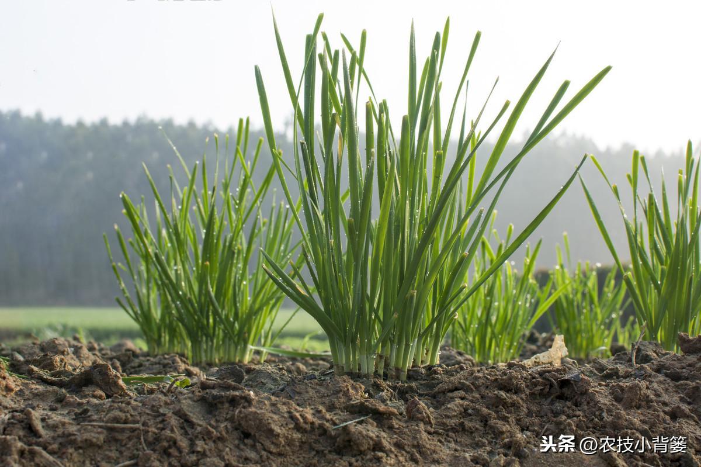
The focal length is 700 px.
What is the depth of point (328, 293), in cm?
50.1
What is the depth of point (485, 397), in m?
0.464
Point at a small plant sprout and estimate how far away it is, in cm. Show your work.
Location: (412, 192)
Edges: (375, 372), (412, 27)
Span in pixels = √((412 − 375)² + (372 − 27)²) = 347 px
True span ≈ 25.0 cm
Depth = focal length × true span / span in pixels = 700 × 25.0 / 347 = 50.4 cm
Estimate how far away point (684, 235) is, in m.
0.619
